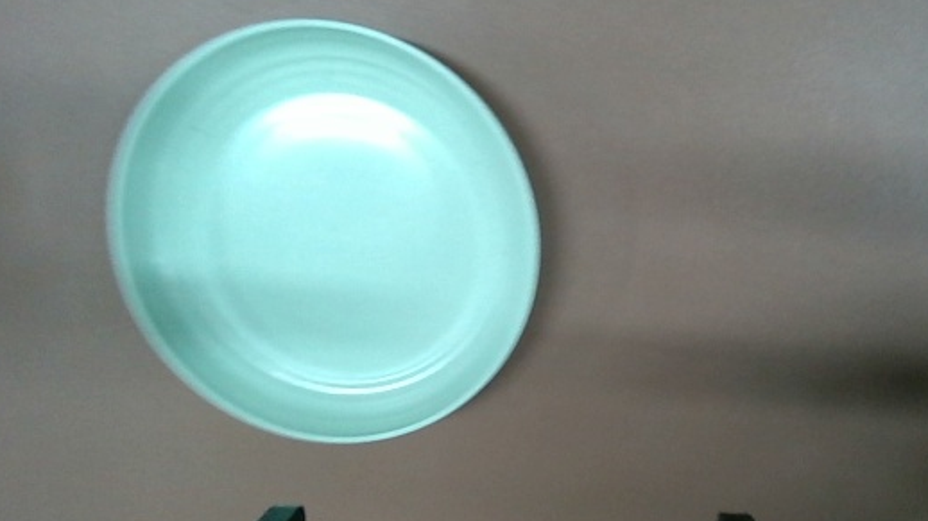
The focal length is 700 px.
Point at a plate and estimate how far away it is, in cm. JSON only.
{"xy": [325, 213], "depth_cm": 33.8}
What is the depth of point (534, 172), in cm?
33.5
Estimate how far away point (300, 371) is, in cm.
35.5
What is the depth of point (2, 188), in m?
0.342
